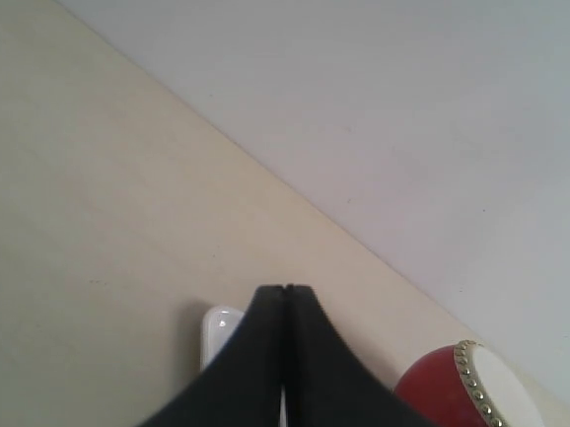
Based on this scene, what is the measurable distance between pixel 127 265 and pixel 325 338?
1.107 ft

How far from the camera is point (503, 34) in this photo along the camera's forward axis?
564 millimetres

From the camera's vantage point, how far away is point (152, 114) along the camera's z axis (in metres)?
0.582

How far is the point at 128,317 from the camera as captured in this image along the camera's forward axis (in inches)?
14.53

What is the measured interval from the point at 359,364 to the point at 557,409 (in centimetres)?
95.1

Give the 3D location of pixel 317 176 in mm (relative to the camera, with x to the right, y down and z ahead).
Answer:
(46, -54, 695)

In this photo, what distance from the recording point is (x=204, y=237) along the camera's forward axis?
0.495m

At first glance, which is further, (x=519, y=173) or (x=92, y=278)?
(x=519, y=173)

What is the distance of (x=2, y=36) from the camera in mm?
484

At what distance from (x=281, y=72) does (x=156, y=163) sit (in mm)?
206

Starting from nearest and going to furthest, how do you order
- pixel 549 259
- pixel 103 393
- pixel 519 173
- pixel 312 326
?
1. pixel 312 326
2. pixel 103 393
3. pixel 519 173
4. pixel 549 259

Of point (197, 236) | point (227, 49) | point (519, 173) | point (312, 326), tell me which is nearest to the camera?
point (312, 326)

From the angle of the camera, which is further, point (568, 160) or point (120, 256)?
point (568, 160)

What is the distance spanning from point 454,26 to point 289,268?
1.125ft

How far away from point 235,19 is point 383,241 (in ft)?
1.267

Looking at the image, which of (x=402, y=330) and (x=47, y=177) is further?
(x=402, y=330)

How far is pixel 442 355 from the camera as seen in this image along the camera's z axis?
50.1 cm

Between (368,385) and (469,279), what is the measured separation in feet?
2.474

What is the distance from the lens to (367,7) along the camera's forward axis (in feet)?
1.840

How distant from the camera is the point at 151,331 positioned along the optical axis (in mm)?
375

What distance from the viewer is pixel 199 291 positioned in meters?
0.438

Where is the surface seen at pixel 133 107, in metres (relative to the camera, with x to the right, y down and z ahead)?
(-0.177, -0.124, 0.565)

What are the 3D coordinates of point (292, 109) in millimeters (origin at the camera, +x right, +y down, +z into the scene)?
(10, -138, 642)
